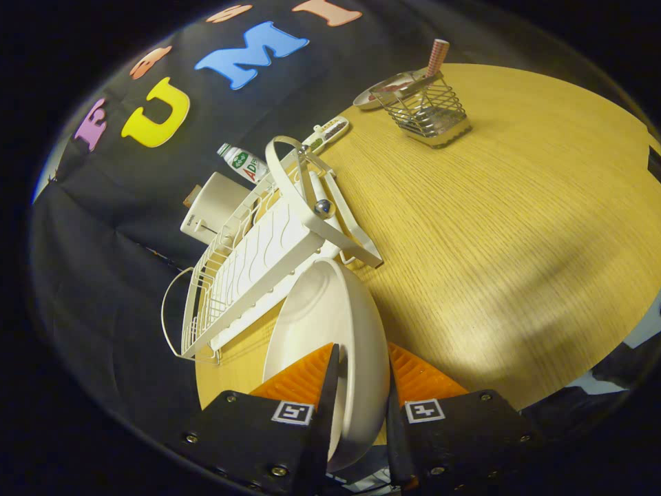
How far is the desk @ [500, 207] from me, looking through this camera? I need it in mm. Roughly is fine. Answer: 148 millimeters
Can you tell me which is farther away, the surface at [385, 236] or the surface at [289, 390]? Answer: the surface at [385, 236]
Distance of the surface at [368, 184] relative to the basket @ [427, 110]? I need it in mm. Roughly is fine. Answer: 140 millimeters
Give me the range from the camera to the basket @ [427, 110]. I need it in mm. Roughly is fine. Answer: 194 millimeters
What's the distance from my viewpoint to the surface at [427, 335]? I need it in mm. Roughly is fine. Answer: 148 millimeters
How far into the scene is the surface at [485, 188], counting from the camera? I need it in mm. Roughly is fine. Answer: 165 millimeters
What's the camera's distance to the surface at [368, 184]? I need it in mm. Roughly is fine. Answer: 291 millimeters
